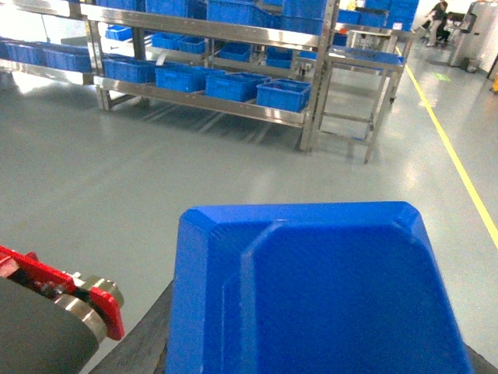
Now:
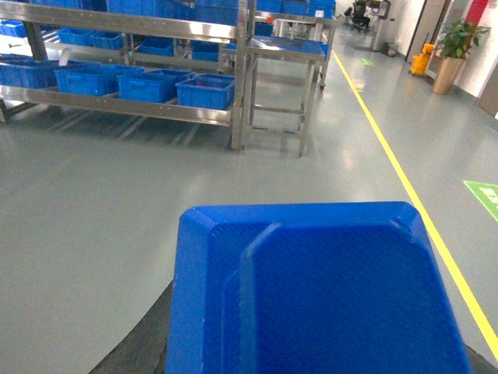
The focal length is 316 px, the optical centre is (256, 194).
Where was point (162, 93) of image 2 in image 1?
[242, 94]
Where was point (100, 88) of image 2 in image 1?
[190, 86]
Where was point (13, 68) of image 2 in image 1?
[122, 65]
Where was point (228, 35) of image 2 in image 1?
[309, 43]
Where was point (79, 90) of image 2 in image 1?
[172, 87]
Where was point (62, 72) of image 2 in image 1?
[161, 71]
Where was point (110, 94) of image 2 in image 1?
[198, 91]
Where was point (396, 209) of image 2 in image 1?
on the gripper
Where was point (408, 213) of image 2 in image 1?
on the gripper
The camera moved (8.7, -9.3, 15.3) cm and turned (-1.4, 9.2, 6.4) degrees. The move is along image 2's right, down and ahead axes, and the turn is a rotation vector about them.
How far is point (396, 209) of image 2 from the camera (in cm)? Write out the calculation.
In image 1: it moves with the camera, so can't triangulate
Depth by eye ≈ 6.6 cm
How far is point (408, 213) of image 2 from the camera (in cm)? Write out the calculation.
In image 1: it moves with the camera, so can't triangulate
Depth by eye ≈ 6.5 cm
